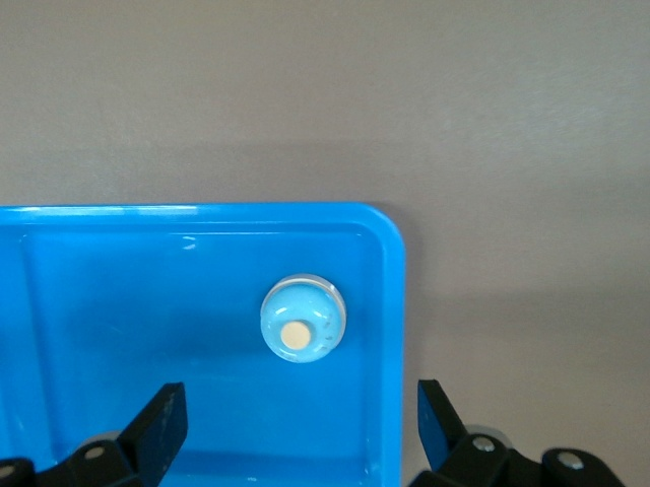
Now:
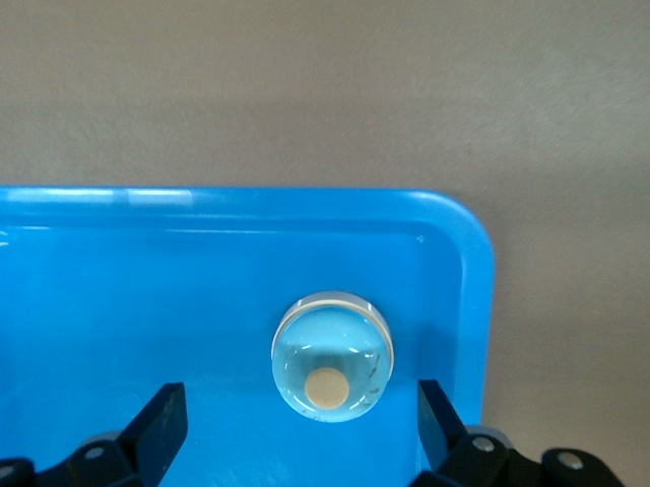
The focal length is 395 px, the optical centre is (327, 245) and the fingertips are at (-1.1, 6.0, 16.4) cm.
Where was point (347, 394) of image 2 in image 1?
[310, 339]
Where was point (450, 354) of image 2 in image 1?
[380, 316]
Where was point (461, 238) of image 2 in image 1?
[382, 235]
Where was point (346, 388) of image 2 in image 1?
[309, 335]
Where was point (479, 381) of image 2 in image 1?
[399, 334]
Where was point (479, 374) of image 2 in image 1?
[398, 329]
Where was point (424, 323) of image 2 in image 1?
[365, 296]
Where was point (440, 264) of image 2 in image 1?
[374, 253]
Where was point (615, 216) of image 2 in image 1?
[494, 217]
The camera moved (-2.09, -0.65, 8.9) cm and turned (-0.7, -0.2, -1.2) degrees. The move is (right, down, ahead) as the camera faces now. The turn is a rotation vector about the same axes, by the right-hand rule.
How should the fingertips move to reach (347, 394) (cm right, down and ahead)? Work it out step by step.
In image 1: (310, 339)
Lens distortion: small
Without the rotation = (310, 339) rotated by (0.7, 0.2, 1.2) degrees = (310, 334)
Disparity in y = 334 - 394 = -60 px
Pixels from centre = 334 - 245 = 89 px
Depth = (focal length · move down - pixels from centre · move ahead) / disparity = (395 · (-0.65) - 89 · 8.9) / (-60) = (-256.75 - 792.1) / (-60) = -1048.85 / (-60) = 17.5 cm
Right of the camera = (x - centre x) · depth / focal length = (347 - 327) · 17.5 / 395 = 0.9 cm
Down from the camera = (y - centre y) · depth / focal length = (394 - 245) · 17.5 / 395 = 6.6 cm
Offset = (right, down, depth) - fingertips = (0.9, 6.6, 17.5) - (-1.1, 6.0, 16.4) = (2.0, 0.6, 1.1) cm
Between the fingers? maybe
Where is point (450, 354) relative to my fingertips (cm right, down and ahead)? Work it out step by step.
In image 1: (380, 316)
Lens distortion: small
Without the rotation = (380, 316) rotated by (0.7, 0.2, 1.2) degrees = (380, 312)
Disparity in x = 380 - 450 = -70 px
Pixels from centre = 380 - 327 = 53 px
Depth = (focal length · move right - pixels from centre · move ahead) / disparity = (395 · (-2.09) - 53 · 8.9) / (-70) = (-825.55 - 471.7) / (-70) = -1297.25 / (-70) = 18.5 cm
Right of the camera = (x - centre x) · depth / focal length = (450 - 327) · 18.5 / 395 = 5.8 cm
Down from the camera = (y - centre y) · depth / focal length = (354 - 245) · 18.5 / 395 = 5.1 cm
Offset = (right, down, depth) - fingertips = (5.8, 5.1, 18.5) - (-1.1, 6.0, 16.4) = (6.9, -0.9, 2.1) cm
Between the fingers? no
